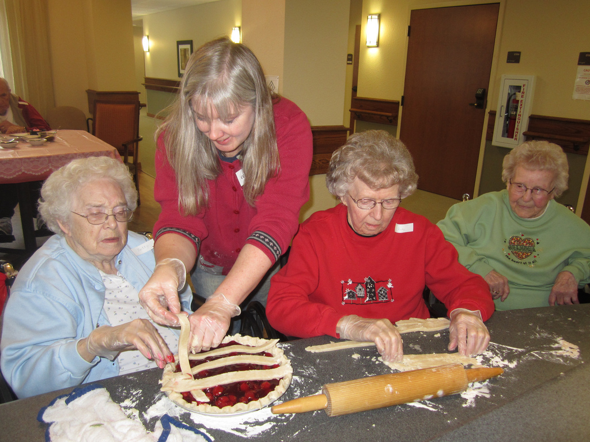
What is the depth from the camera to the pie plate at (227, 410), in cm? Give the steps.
Edges: (168, 399), (291, 382)
Real size across the line of sight ≈ 27.3 cm
Size in pixels = sqrt((291 - 168)^2 + (399 - 382)^2) = 124 px
Focal length ≈ 420 px
Distance from the camera = focal length * real size / size in pixels = 420 * 27.3 / 124 = 92.5 cm
